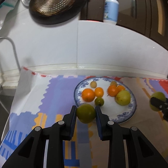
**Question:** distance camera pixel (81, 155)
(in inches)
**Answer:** The camera is 4.6 inches from pixel (81, 155).

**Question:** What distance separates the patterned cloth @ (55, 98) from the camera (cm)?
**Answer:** That's 25.3 centimeters.

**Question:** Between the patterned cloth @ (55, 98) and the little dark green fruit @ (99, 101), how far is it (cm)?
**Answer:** That's roughly 14.4 centimeters.

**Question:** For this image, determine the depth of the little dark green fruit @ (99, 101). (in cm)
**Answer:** About 21.9 centimeters from the camera.

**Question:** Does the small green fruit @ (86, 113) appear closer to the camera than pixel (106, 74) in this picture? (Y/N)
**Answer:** Y.

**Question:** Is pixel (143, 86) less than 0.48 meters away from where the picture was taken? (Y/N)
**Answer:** Y.

